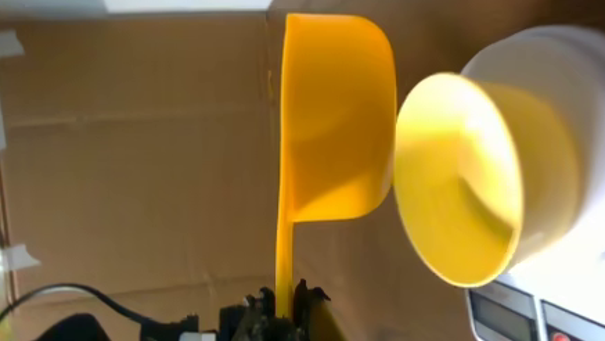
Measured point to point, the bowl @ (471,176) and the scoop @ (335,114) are 22.0 cm apart.
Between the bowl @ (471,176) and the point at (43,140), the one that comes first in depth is the bowl @ (471,176).
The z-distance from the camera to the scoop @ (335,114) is 10.9 cm.
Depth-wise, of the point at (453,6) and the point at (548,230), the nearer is the point at (548,230).
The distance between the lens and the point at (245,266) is 102.3 cm.
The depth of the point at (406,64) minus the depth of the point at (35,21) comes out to -43.8 cm.
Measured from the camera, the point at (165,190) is 96.7 cm away.
